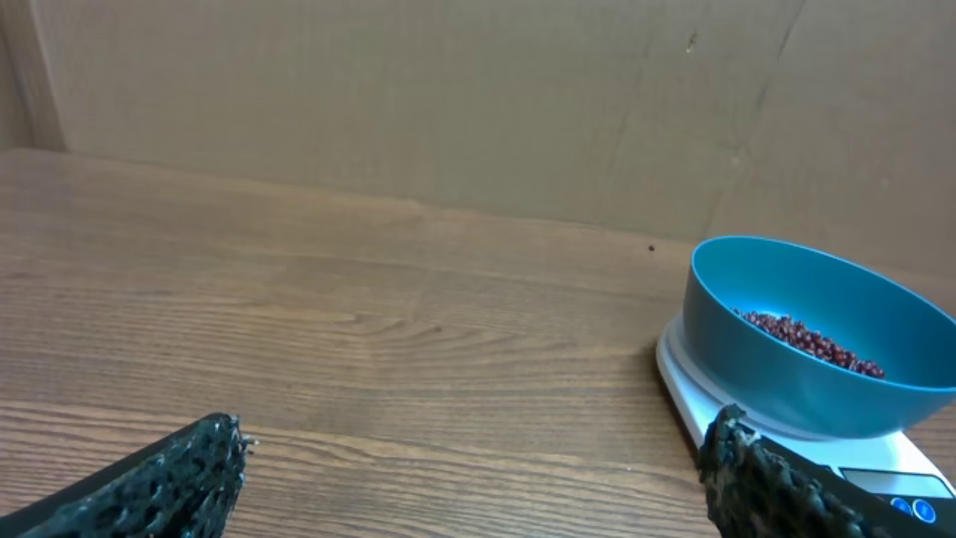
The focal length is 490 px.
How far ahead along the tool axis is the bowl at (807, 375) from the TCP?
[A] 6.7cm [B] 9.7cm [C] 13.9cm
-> C
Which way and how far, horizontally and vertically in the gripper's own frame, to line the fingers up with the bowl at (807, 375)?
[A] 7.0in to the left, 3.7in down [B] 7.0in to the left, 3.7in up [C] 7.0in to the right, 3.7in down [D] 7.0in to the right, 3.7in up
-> C
